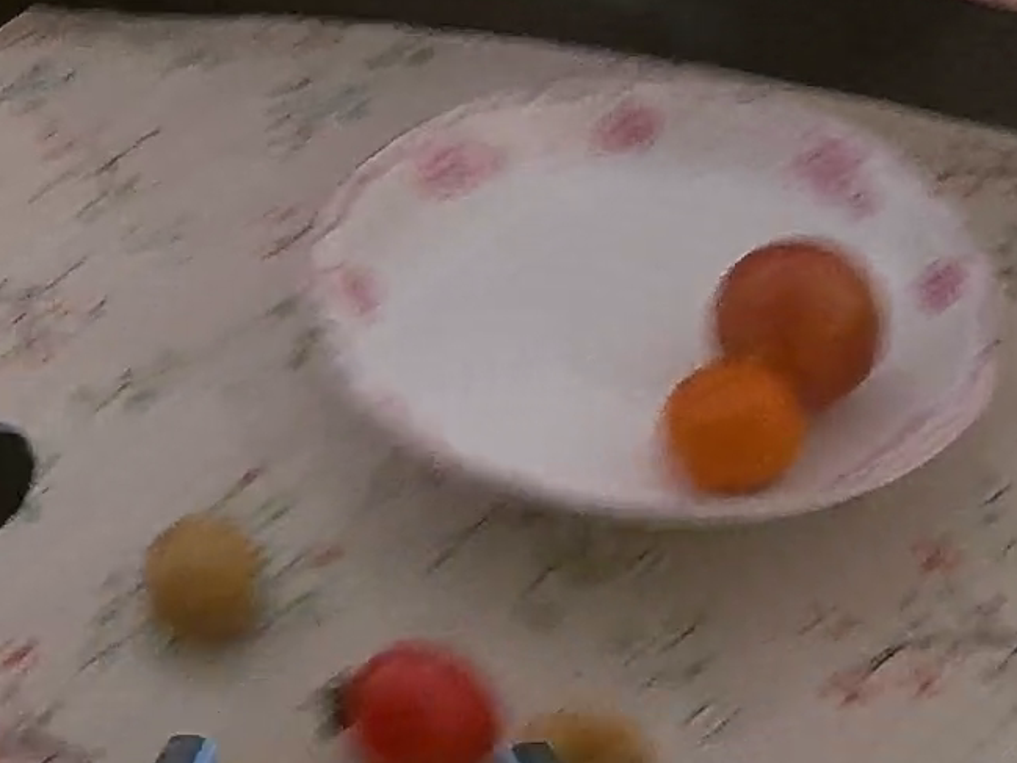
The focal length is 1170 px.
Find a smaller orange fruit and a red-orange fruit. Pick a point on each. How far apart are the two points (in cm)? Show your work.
Smaller orange fruit: at (729, 426), depth ≈ 24.9 cm
Red-orange fruit: at (798, 323), depth ≈ 25.4 cm
Gap across the image ≈ 3.1 cm
Depth gap = 25.4 - 24.9 = 0.5 cm
Distance = sqrt(gap across the image^2 + depth gap^2) = sqrt(3.1^2 + 0.5^2) = 3.1 cm
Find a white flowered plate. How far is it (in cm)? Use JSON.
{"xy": [502, 289], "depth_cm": 32.2}
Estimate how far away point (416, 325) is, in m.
0.310
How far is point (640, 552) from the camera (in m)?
0.265
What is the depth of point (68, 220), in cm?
38.5
